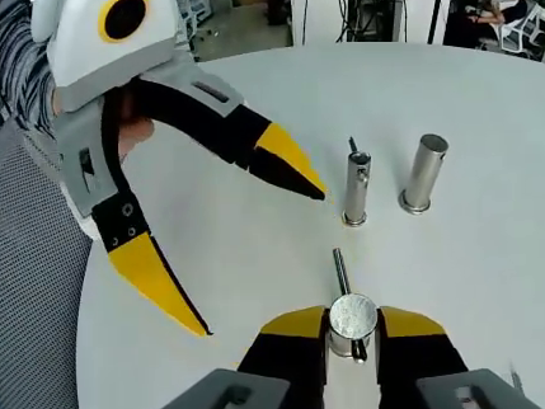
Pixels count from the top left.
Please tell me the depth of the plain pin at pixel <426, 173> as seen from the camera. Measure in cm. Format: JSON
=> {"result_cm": 15.9}
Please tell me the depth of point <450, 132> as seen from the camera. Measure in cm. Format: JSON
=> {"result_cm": 23.9}
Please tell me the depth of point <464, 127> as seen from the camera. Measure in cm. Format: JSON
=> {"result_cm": 24.1}
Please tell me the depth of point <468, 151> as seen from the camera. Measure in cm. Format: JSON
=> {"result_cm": 21.8}
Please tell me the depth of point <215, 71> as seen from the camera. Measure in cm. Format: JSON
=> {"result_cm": 41.8}
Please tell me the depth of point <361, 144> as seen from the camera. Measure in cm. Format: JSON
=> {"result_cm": 24.7}
